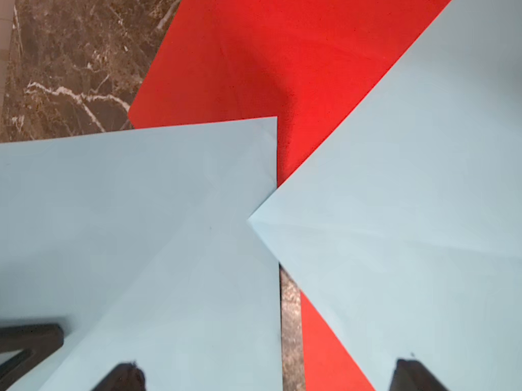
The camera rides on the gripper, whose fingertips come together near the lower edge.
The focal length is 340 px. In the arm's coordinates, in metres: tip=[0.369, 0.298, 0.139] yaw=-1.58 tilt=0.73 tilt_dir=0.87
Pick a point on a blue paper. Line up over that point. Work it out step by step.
Blue paper: at (94, 234)
Going straight down, the gripper lands at: (392, 274)
Gap right in the picture ~ -0.135 m
Gap up in the picture ~ 0.022 m
Picture right, in the arm's axes = (cos(yaw), sin(yaw)) = (cos(-1.58), sin(-1.58)) = (-0.009, -1.000)
Picture up, in the arm's axes = (-sin(yaw), cos(yaw)) = (1.000, -0.009)
Move = gap right * picture right + gap up * picture up = -0.135 * (-0.009, -1.000) + 0.022 * (1.000, -0.009) = (0.023, 0.135) m
Target = tip + move = (0.369, 0.298) + (0.023, 0.135) = (0.392, 0.433) m
Distance to move = sqrt(0.023**2 + 0.135**2) = 0.137 m
Lined up to begin with (within 0.02 m)? 0.137 >= 0.02, so no
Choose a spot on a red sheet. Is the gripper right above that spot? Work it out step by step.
Red sheet: at (243, 63)
Going straight down, the gripper lands at: (392, 274)
Gap right in the picture ~ -0.109 m
Gap up in the picture ~ 0.132 m
Picture right, in the arm's axes = (cos(yaw), sin(yaw)) = (cos(-1.58), sin(-1.58)) = (-0.009, -1.000)
Picture up, in the arm's axes = (-sin(yaw), cos(yaw)) = (1.000, -0.009)
Move = gap right * picture right + gap up * picture up = -0.109 * (-0.009, -1.000) + 0.132 * (1.000, -0.009) = (0.133, 0.108) m
Target = tip + move = (0.369, 0.298) + (0.133, 0.108) = (0.502, 0.406) m
Distance to move = sqrt(0.133**2 + 0.108**2) = 0.171 m
Lined up (within 0.02 m)? 0.171 >= 0.02, so no
